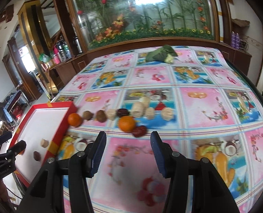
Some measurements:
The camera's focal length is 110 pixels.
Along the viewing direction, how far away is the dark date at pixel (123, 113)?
approx. 21.5 centimetres
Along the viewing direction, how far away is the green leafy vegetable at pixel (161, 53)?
approx. 37.2 centimetres
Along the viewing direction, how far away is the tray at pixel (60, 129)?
approx. 19.8 centimetres
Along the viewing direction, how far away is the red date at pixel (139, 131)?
approx. 17.6 centimetres
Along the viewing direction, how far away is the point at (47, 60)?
approx. 128.0 centimetres
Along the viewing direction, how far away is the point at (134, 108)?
approx. 20.7 centimetres
